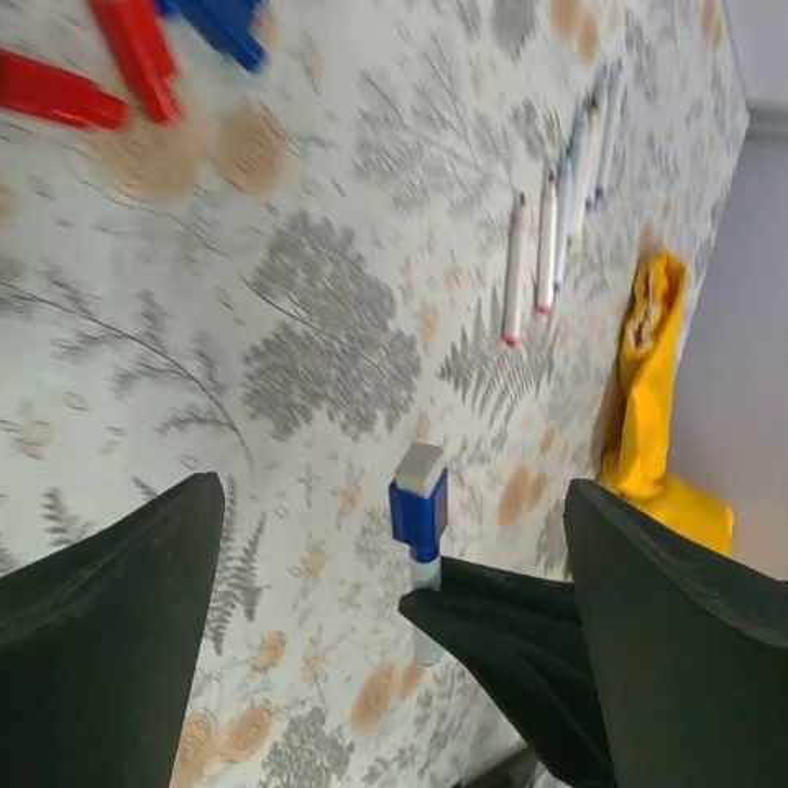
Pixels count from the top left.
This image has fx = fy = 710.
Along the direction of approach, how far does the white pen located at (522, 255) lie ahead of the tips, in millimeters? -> 248
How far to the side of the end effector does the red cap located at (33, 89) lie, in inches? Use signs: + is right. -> -3.5
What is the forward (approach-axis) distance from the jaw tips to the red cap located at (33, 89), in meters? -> 0.084
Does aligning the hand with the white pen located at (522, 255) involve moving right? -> Yes.
